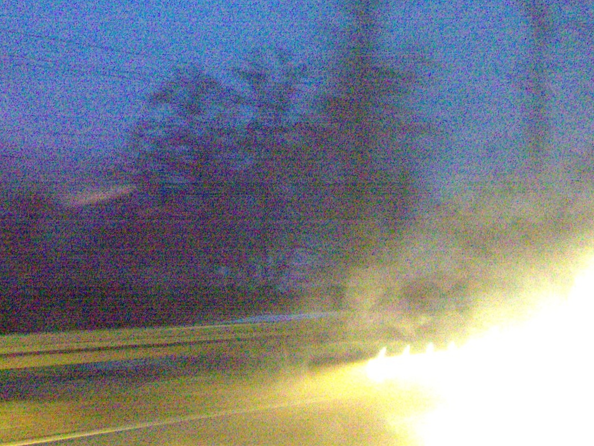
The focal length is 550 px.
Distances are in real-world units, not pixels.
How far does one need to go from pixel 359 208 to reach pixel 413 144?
5.88 feet

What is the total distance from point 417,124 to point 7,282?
25129 millimetres

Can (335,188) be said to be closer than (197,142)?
Yes

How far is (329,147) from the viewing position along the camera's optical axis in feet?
35.7

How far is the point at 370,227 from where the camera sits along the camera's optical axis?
1153 cm

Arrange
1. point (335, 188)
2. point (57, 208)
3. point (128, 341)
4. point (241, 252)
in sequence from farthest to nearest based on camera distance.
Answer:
1. point (57, 208)
2. point (241, 252)
3. point (335, 188)
4. point (128, 341)

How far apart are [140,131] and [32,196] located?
10197 millimetres

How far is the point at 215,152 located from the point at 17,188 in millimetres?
20205

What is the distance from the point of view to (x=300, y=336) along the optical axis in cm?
647

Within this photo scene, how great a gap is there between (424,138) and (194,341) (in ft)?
23.3

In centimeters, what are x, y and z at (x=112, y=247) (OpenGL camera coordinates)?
(-1146, -147, -3308)

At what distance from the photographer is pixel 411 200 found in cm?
1111

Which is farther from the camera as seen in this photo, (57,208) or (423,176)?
(57,208)

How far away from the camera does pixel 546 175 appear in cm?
1507

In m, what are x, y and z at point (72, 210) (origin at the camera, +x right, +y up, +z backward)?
(-19.27, 1.04, -45.88)

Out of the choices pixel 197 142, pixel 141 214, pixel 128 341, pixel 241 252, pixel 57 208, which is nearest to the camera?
pixel 128 341

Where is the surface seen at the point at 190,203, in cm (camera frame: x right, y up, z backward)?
(-845, 148, -4273)

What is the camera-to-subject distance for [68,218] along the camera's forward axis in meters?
45.7

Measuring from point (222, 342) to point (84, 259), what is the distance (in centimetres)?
2918

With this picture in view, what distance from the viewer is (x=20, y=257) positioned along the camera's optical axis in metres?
28.8

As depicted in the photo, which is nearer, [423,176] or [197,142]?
[423,176]

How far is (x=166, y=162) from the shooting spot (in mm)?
41119

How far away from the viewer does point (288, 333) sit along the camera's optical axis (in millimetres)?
6390
